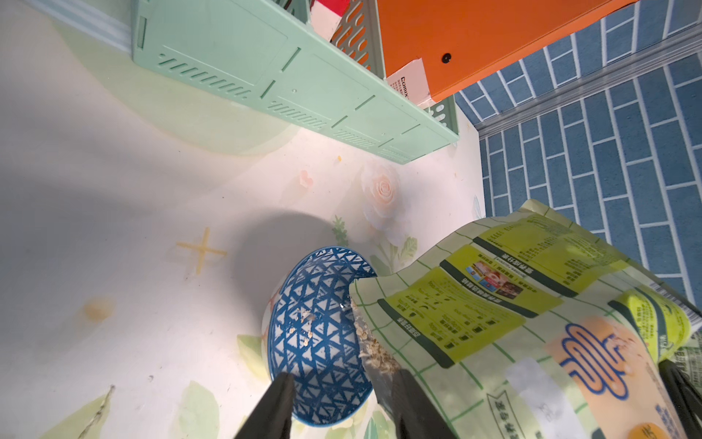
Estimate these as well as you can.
Estimate how far from the lens the spot at 113,294 is.
=> 143 millimeters
What's the range from the camera to the spot at 250,90?
=> 197 millimeters
Length of the straight line joining the spot at 168,35 and the spot at 612,49?
=> 771 millimeters
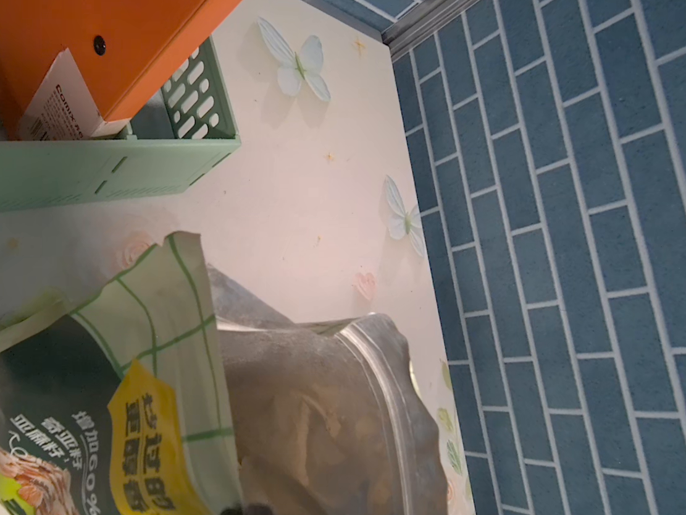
Estimate how far from the lens the spot at 622,276 is.
=> 545 millimeters
What's the range from the camera to the spot at 263,143?
=> 423 millimeters
Length of the straight line joining the spot at 622,276 and the spot at 618,5?
=> 275 millimeters
